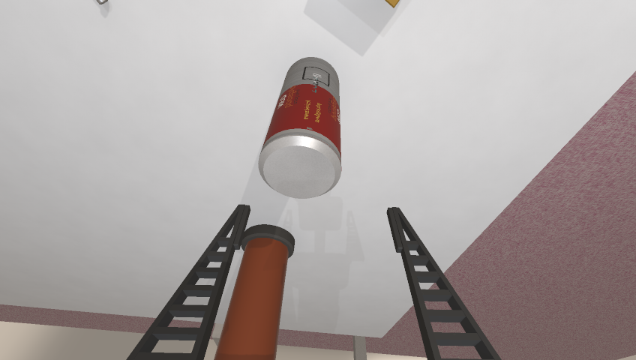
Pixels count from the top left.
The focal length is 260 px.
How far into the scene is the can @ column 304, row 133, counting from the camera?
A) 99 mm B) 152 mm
B
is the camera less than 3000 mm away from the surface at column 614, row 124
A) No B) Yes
B
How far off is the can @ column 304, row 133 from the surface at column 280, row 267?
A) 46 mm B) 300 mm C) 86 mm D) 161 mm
B
